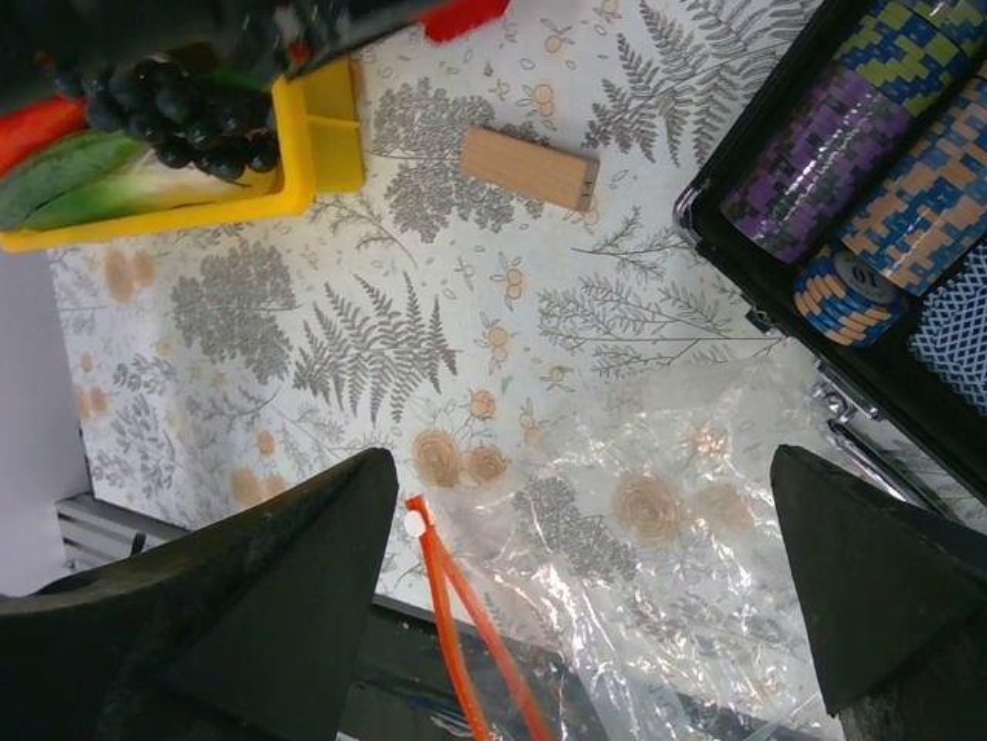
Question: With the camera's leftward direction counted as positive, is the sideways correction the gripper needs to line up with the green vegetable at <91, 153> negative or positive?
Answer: positive

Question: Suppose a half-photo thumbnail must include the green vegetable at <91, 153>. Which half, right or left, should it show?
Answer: left

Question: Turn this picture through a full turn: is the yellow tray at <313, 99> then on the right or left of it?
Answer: left

